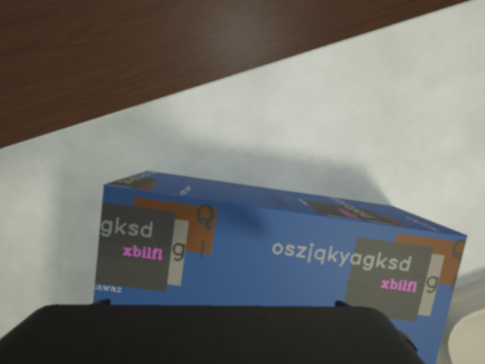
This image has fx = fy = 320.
Question: How far from the camera would you say the box at pixel (274, 252) is? Roughly is fine.
Answer: 198 mm

Question: How far from the camera would you say point (206, 264) is? Roughly is fine.
Answer: 198 mm

Question: How far from the camera would you say point (277, 274) is? Roughly is fine.
Answer: 200 mm

Question: How far from the camera would you say point (200, 270) is? Roughly is fine.
Answer: 198 mm

Question: How far from the camera would you say point (349, 204) is? Roughly is fine.
Answer: 259 mm

Question: How far from the camera would you say point (24, 177) is? Roughly is fine.
Answer: 285 mm

Question: Any idea how far point (24, 177) is from the box at pixel (274, 252)? Roughly is fine.
Answer: 237 mm

Question: Depth check: which is nearer the camera, point (442, 234) or point (46, 45)?
Answer: point (442, 234)

